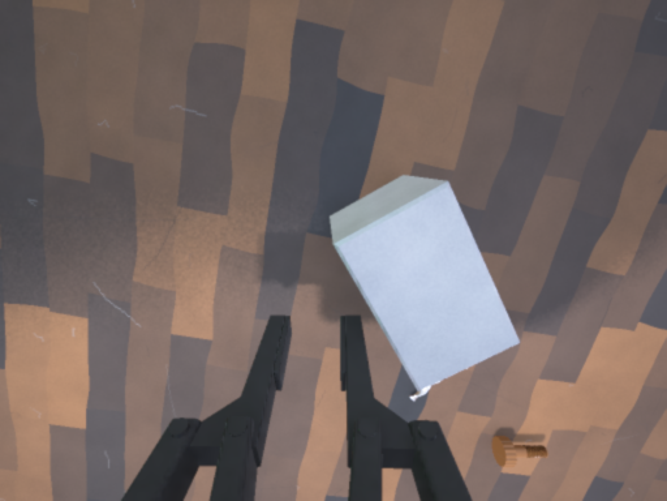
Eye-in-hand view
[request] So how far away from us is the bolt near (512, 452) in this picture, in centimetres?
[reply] 16.6 cm
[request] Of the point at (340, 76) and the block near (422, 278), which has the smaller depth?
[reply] the block near (422, 278)
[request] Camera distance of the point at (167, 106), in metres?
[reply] 0.129 m
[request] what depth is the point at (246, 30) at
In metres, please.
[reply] 0.122 m
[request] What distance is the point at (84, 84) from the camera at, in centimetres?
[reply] 12.5 cm
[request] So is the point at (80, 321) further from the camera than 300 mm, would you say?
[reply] no
